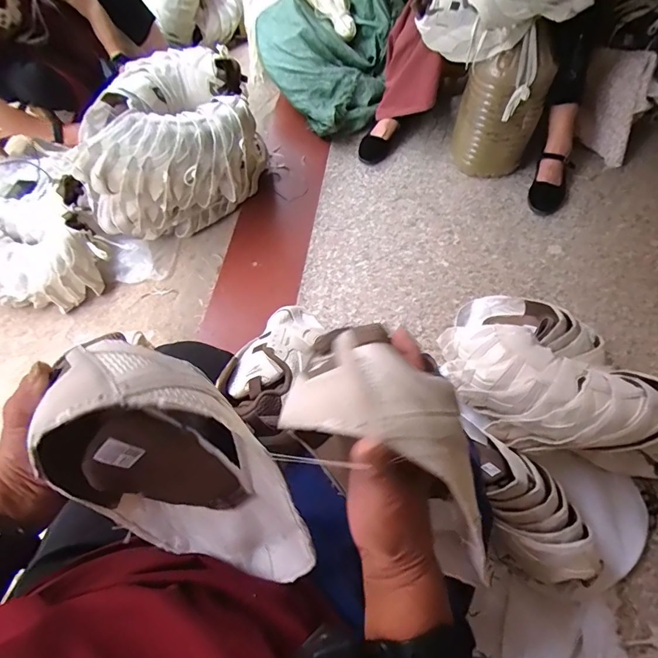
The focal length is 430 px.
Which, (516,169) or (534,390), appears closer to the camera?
(534,390)

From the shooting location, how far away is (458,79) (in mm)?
1327

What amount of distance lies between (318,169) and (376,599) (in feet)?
3.933

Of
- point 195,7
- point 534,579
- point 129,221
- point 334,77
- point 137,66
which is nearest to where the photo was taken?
point 534,579

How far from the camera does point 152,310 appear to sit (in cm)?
111.5

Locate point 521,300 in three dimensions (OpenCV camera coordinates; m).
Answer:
(0.415, -0.061, 0.916)

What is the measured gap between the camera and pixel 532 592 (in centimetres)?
70.1

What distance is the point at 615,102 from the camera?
1.127m

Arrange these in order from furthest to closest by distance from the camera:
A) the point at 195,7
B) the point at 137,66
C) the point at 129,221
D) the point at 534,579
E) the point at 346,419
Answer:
the point at 195,7 → the point at 129,221 → the point at 137,66 → the point at 534,579 → the point at 346,419

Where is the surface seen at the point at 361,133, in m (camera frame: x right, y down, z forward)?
(0.098, -0.588, 1.281)

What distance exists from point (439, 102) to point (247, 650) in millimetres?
1464

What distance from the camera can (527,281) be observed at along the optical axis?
1.032 meters

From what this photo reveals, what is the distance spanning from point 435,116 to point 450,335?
0.800 m

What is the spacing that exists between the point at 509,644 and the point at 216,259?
40.22 inches

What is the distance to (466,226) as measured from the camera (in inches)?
44.13

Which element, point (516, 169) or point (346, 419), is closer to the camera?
point (346, 419)

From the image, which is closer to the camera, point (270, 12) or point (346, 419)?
point (346, 419)

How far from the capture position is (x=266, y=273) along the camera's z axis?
1067 millimetres

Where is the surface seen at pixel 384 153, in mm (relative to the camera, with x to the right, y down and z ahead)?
(164, -519, 1261)

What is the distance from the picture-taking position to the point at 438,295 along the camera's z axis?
103.4 centimetres

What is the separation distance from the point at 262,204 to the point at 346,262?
300 millimetres

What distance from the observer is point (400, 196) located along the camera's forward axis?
1.185m

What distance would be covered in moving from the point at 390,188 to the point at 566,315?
23.82 inches
